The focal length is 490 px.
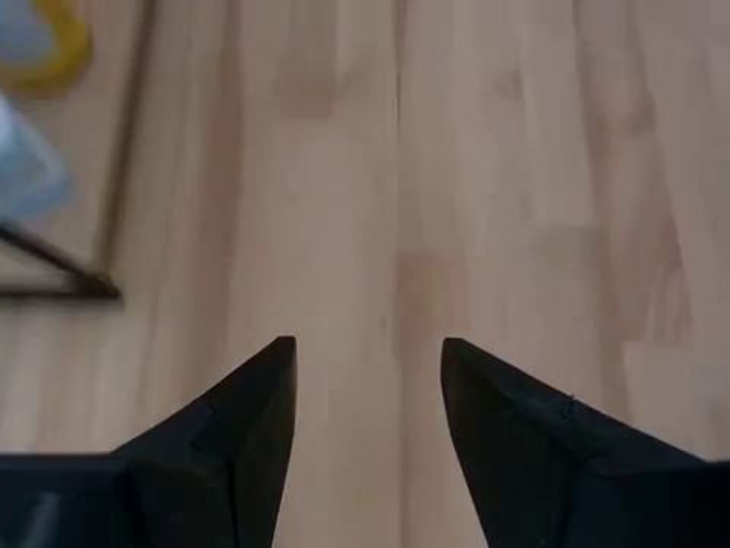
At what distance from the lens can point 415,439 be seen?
300 millimetres

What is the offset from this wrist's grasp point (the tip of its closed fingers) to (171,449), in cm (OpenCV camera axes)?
(-2.6, 0.1, -5.1)

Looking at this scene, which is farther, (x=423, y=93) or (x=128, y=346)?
(x=423, y=93)

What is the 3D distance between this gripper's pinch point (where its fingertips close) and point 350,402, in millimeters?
205

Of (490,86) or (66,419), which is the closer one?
(66,419)

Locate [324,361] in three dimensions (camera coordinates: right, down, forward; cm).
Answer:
(-2.6, 5.6, 31.3)

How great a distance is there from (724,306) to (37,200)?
43.4 cm

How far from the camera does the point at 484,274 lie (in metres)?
0.33

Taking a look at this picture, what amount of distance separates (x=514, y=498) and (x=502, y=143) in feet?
1.05

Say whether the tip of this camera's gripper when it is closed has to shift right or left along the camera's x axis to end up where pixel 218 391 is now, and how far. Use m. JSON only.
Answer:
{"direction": "left", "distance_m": 0.026}

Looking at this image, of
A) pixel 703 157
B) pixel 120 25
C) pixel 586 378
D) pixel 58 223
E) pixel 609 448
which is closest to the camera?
pixel 609 448

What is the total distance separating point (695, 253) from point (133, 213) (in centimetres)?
38.5

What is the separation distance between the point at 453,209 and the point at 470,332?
0.09 meters

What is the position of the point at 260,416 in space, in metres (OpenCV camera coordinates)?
(-0.015, 0.020, 0.069)

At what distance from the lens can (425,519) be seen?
0.940 ft

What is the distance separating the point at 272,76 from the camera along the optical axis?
376mm

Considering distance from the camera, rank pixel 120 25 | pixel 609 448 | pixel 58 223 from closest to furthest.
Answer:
1. pixel 609 448
2. pixel 58 223
3. pixel 120 25

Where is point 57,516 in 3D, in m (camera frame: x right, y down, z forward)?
(-0.022, 0.018, 0.034)

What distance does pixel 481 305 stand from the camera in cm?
32.5

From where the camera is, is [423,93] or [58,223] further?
[423,93]

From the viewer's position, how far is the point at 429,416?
0.30 meters

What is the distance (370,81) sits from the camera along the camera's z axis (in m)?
0.38

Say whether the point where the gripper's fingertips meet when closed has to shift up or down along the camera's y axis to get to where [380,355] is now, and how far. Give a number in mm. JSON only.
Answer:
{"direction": "down", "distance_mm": 32}

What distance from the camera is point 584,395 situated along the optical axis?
30.9cm

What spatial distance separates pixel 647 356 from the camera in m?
0.32

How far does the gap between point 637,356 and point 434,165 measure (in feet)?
0.59

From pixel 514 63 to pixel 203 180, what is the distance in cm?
25.0
